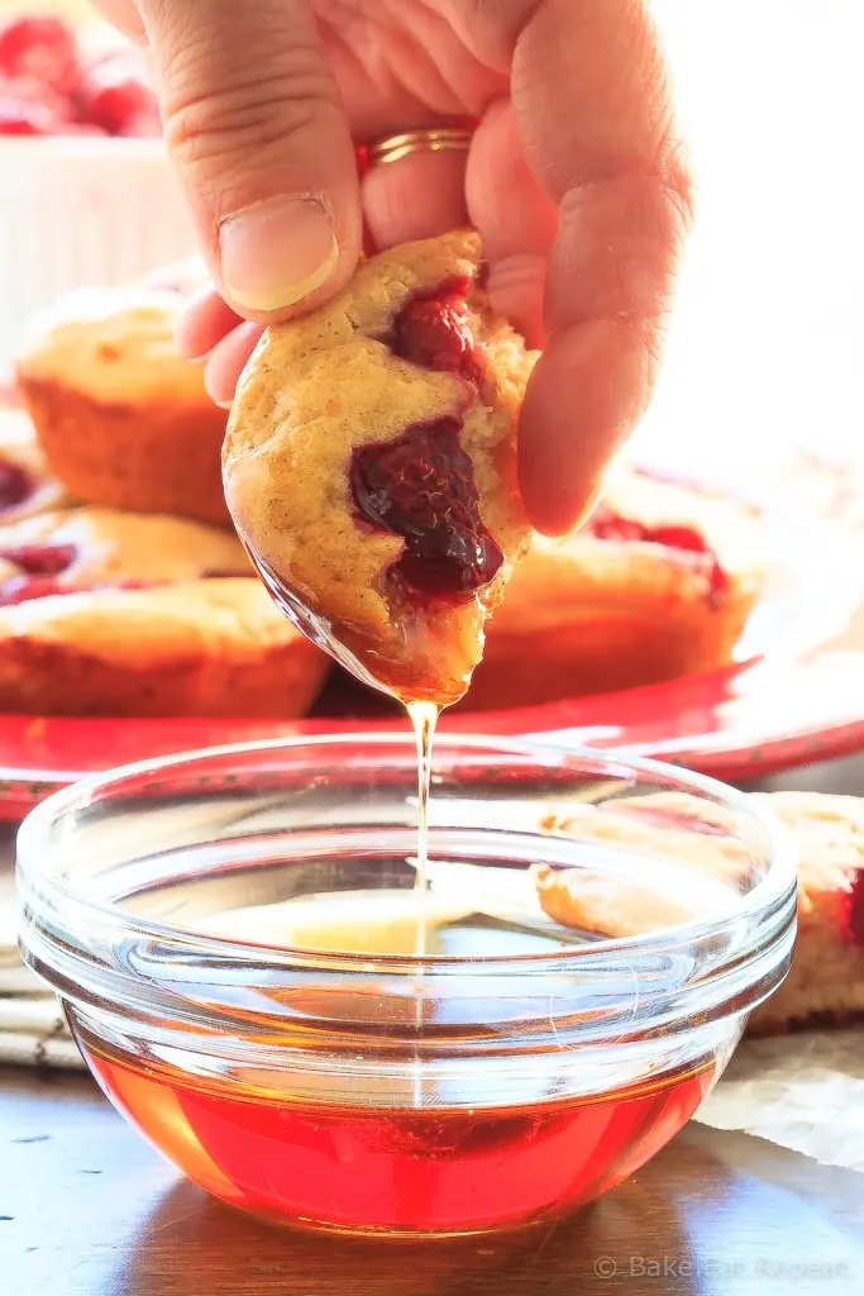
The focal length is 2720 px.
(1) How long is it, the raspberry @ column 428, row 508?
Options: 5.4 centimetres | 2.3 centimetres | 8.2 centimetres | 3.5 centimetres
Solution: 2.3 centimetres
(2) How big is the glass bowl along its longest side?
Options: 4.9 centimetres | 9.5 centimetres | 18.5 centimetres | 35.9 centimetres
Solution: 9.5 centimetres
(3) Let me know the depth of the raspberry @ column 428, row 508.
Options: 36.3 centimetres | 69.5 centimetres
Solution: 36.3 centimetres
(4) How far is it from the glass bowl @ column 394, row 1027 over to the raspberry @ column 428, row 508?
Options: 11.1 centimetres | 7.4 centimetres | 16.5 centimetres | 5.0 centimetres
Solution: 7.4 centimetres
